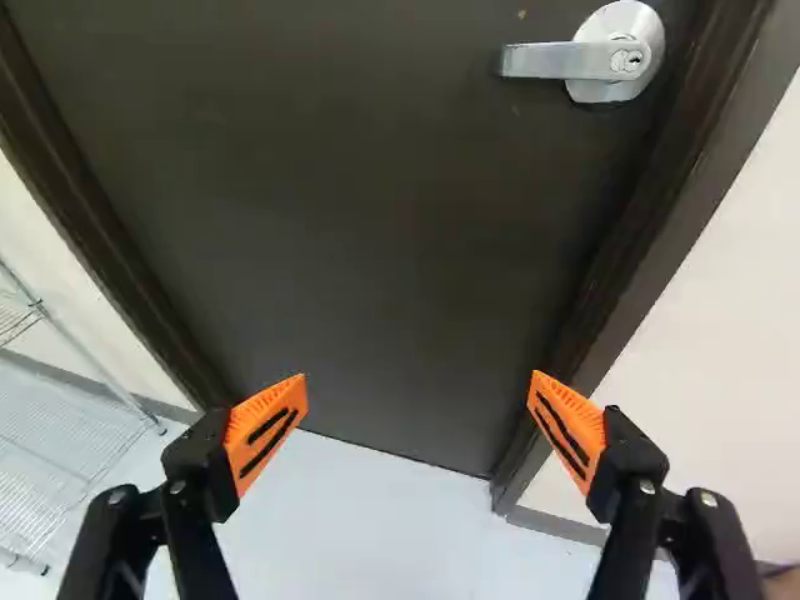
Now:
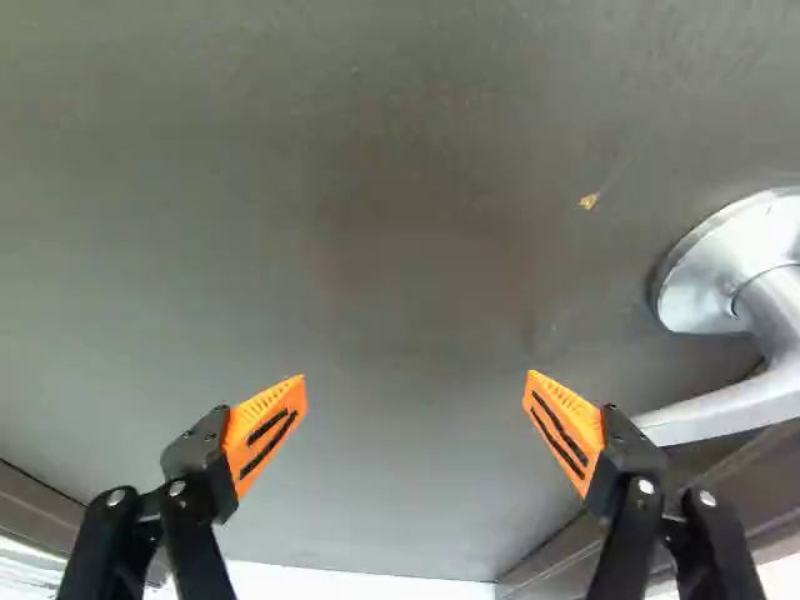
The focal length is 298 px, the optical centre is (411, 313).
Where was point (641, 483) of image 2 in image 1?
on the gripper
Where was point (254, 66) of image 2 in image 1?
out of view
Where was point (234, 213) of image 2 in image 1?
[362, 33]
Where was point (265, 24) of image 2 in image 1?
out of view
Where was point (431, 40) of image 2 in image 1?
out of view
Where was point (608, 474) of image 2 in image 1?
on the gripper
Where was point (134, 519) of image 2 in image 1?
on the gripper
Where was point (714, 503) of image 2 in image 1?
on the gripper
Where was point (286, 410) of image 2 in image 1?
on the gripper
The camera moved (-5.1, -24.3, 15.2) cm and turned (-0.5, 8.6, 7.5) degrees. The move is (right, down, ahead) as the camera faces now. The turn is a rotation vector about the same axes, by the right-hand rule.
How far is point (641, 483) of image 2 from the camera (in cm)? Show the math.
Match in image 1: it moves with the camera, so can't triangulate
Estimated depth ≈ 10.4 cm
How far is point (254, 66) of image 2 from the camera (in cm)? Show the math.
Match in image 1: out of view, so can't triangulate
Estimated depth ≈ 11.0 cm
